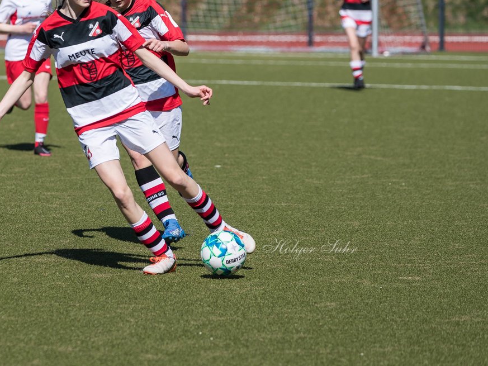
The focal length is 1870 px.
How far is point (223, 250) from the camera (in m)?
10.453
